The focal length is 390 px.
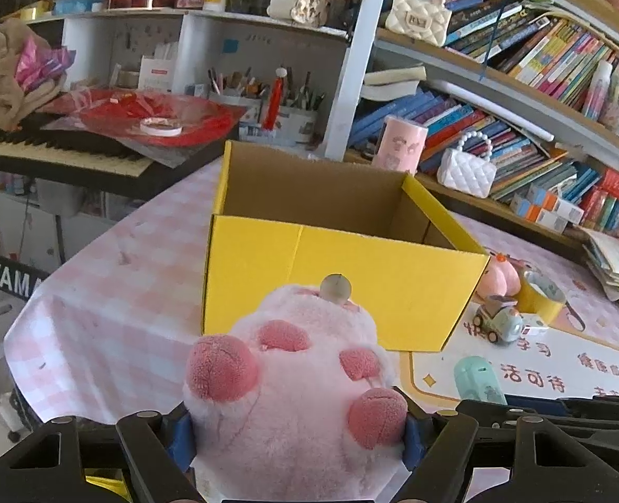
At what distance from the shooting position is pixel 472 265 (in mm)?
322

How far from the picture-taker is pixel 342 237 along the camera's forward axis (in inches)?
11.38

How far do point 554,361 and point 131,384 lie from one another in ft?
1.632

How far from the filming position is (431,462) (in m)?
0.069

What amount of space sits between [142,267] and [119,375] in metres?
0.116

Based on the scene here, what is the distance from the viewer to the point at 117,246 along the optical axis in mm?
411

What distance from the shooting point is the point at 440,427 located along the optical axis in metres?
0.094

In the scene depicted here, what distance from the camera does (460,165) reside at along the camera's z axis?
2.578 feet

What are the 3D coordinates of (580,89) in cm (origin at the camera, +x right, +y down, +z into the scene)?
(63.2, -40.4, 70.1)

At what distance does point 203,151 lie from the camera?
26.10 inches

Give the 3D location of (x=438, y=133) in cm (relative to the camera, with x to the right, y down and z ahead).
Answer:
(28.9, -27.3, 82.8)

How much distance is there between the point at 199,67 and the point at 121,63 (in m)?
0.357

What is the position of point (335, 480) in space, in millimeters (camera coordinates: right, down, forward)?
(8, 65, 98)

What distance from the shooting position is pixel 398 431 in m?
0.102

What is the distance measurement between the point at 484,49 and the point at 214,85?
65.0 centimetres

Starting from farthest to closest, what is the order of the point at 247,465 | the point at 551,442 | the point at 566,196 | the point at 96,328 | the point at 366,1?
the point at 566,196
the point at 366,1
the point at 96,328
the point at 247,465
the point at 551,442

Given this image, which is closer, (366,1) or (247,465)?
(247,465)

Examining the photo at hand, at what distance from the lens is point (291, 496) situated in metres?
0.096

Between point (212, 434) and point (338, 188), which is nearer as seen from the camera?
point (212, 434)

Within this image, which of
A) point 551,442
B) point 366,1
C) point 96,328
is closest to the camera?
point 551,442

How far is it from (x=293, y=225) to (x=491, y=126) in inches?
28.65

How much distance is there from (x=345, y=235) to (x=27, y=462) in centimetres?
25.1

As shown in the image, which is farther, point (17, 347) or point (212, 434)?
point (17, 347)
